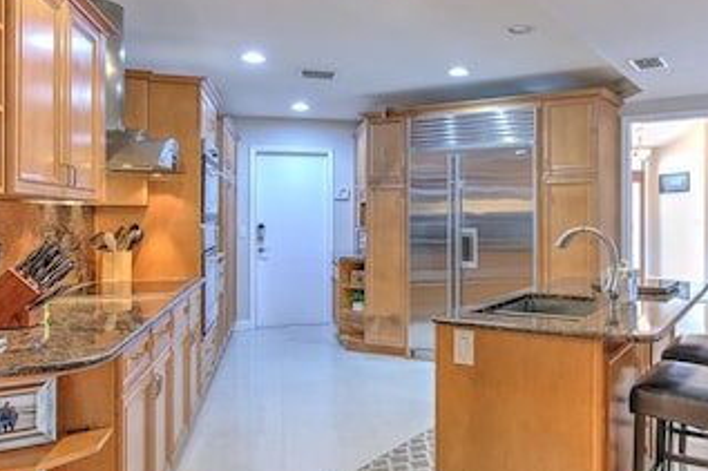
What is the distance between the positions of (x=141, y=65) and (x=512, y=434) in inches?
163

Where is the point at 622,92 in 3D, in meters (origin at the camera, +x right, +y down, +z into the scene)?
(2.35, -1.25, 4.98)

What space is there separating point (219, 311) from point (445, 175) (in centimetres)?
241

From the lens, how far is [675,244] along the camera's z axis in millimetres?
9532

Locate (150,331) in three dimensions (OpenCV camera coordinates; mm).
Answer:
(-794, 396, 2767)

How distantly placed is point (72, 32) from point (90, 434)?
165cm

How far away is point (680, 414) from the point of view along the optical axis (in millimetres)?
2036

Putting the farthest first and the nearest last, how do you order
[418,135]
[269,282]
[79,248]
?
[269,282], [418,135], [79,248]

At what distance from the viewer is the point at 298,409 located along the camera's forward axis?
443cm

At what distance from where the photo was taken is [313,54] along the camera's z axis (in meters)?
4.44

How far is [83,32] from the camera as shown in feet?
9.99

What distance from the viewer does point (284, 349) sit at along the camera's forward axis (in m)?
6.42

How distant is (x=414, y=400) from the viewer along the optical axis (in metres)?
4.45

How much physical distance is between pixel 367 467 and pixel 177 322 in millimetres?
1262

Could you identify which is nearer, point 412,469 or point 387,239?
point 412,469

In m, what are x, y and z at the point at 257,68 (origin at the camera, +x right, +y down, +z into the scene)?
(-0.67, -1.28, 4.93)

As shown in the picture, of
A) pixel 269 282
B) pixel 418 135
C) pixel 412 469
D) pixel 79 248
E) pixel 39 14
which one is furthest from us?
pixel 269 282

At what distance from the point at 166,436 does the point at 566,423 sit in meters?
1.96

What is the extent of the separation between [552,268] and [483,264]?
0.66 metres

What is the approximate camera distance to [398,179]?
582 centimetres

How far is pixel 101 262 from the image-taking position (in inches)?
171

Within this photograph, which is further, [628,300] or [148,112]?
[148,112]

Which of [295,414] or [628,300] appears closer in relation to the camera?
[628,300]
